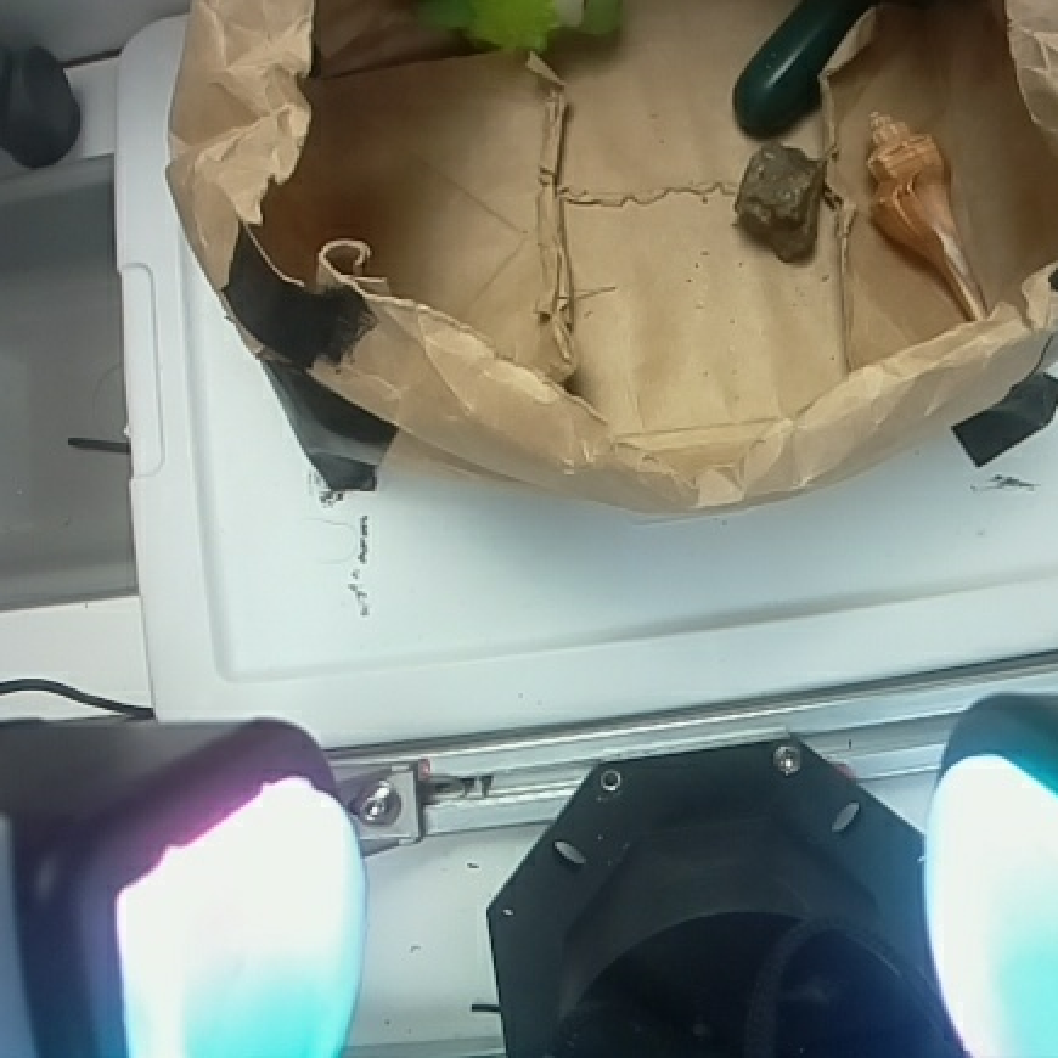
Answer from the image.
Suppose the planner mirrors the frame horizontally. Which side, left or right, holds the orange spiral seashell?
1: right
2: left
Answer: 2
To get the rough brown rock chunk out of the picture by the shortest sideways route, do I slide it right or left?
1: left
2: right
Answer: 2
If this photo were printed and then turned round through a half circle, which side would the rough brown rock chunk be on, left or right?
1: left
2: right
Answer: 1
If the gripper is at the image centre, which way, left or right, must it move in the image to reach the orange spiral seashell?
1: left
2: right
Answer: 2
